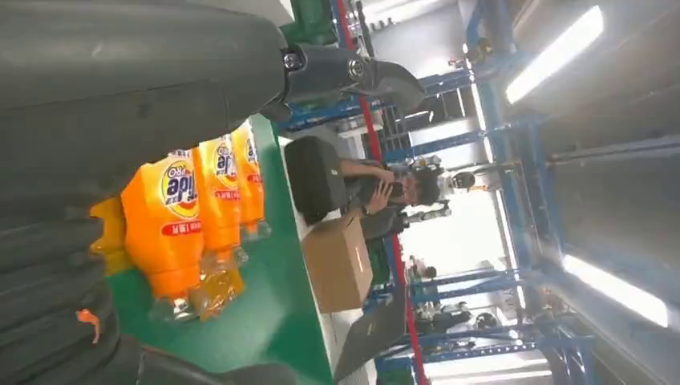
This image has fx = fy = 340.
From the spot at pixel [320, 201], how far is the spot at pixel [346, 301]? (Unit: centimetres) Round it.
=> 27 cm.
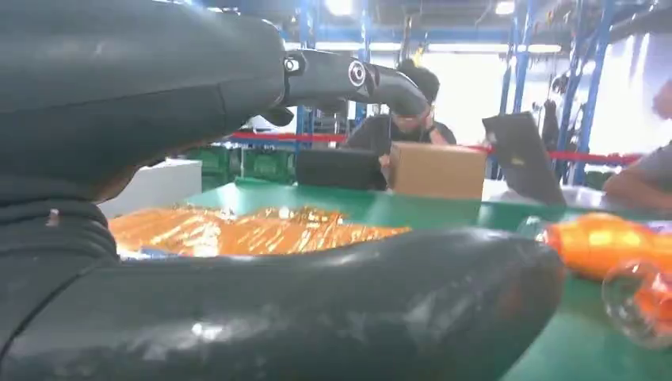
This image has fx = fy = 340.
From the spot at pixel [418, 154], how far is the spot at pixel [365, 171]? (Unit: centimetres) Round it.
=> 14 cm.
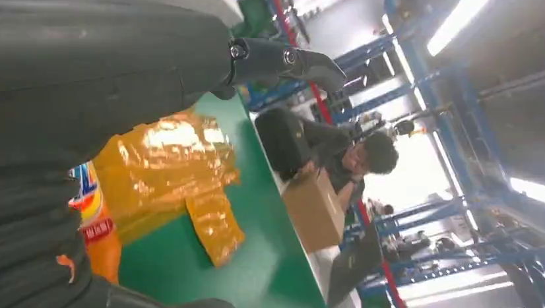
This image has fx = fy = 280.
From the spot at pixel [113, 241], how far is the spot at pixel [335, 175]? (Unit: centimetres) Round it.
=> 128 cm.
